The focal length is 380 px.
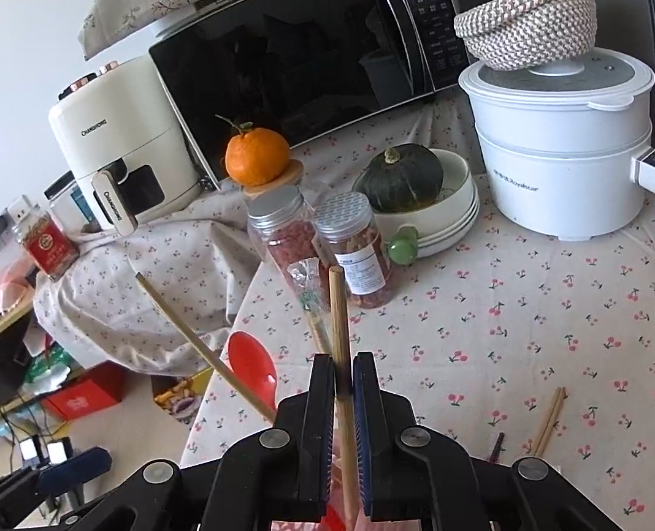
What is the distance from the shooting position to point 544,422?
244 mm

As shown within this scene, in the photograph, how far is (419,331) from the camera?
369 millimetres

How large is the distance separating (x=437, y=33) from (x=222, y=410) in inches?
23.13

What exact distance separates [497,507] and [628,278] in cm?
36.8

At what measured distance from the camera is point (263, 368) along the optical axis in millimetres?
224

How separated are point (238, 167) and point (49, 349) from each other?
71.3 cm

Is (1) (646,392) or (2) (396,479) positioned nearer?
(2) (396,479)

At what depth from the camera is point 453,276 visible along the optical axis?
15.95 inches

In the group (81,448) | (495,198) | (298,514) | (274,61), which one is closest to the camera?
(298,514)

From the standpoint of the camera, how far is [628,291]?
29.1cm

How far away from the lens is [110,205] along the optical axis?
53.1 centimetres

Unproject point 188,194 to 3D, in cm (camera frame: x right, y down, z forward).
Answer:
(-24.8, -12.6, 63.5)

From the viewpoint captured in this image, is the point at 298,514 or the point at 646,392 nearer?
the point at 298,514

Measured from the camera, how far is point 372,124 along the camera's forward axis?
23.32 inches

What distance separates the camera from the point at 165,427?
79.3cm

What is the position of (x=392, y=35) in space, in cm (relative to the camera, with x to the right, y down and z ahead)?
(9.2, -33.8, 47.5)

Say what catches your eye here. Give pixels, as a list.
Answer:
- wooden chopstick (340, 322)

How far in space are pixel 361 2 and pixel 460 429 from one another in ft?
1.761
